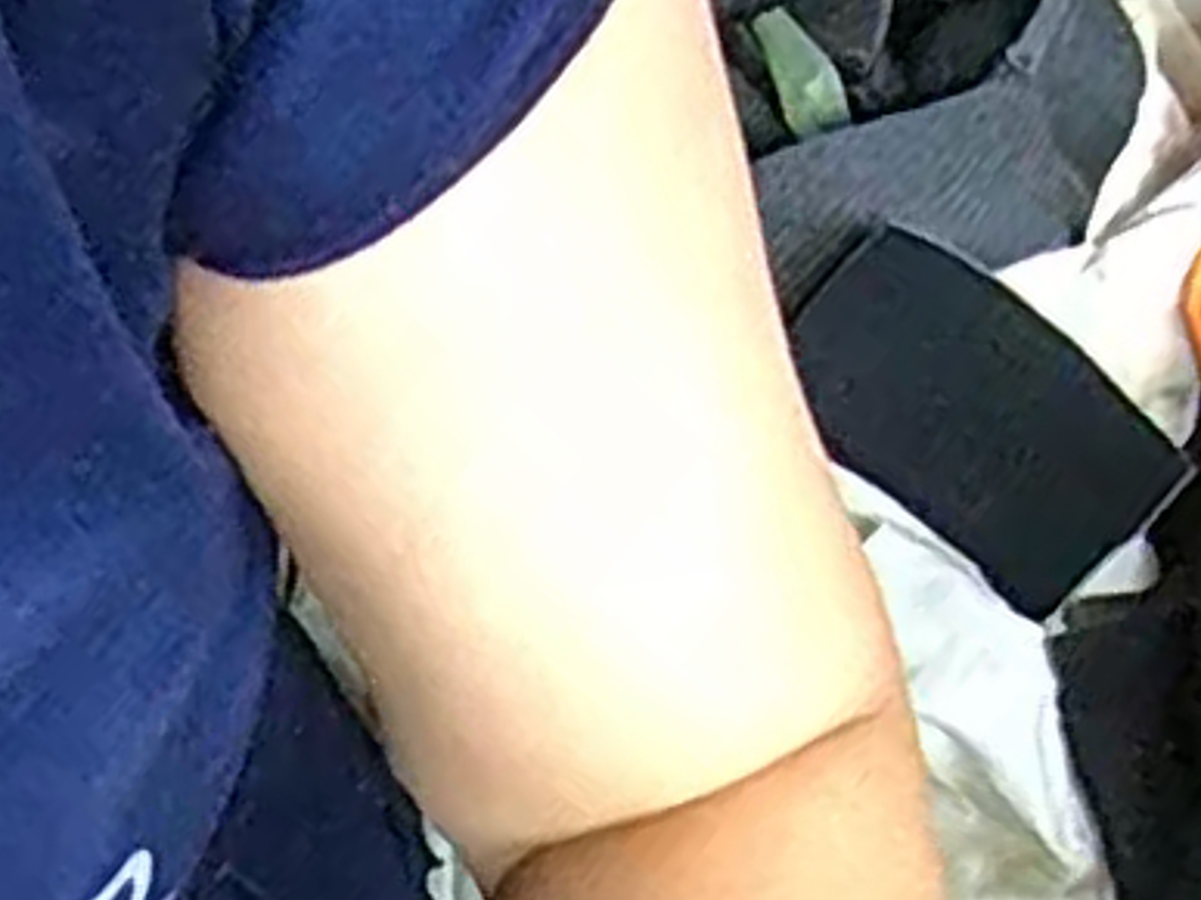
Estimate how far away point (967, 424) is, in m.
0.50
